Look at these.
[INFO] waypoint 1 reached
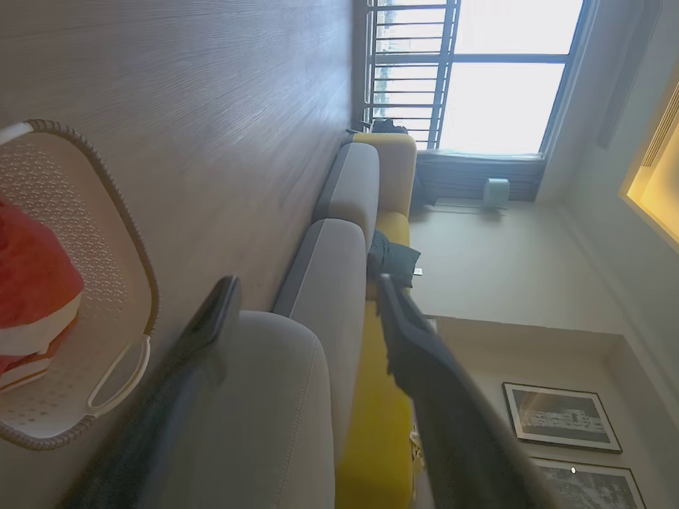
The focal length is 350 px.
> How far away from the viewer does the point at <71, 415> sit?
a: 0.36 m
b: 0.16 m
a: 0.36 m
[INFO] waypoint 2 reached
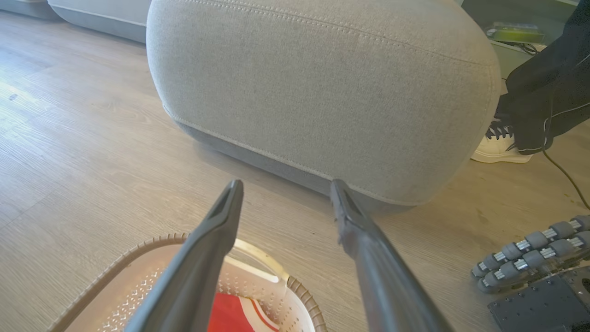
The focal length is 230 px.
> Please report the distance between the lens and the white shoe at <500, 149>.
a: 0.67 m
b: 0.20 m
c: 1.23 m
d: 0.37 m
a: 0.67 m
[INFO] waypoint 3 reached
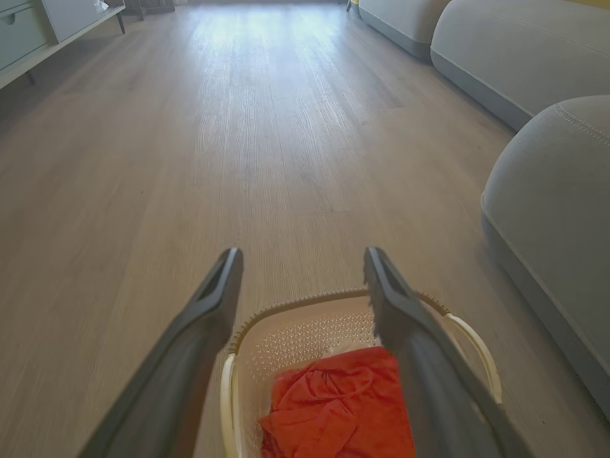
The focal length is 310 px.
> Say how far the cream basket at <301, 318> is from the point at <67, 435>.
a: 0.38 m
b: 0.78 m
a: 0.38 m
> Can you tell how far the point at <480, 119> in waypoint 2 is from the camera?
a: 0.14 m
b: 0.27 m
b: 0.27 m
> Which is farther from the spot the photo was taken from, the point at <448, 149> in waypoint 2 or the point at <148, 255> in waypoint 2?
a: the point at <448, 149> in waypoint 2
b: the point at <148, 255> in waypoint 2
a: the point at <448, 149> in waypoint 2
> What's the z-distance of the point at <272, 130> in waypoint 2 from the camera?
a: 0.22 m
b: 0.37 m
b: 0.37 m
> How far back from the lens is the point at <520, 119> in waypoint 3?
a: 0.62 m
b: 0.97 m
b: 0.97 m
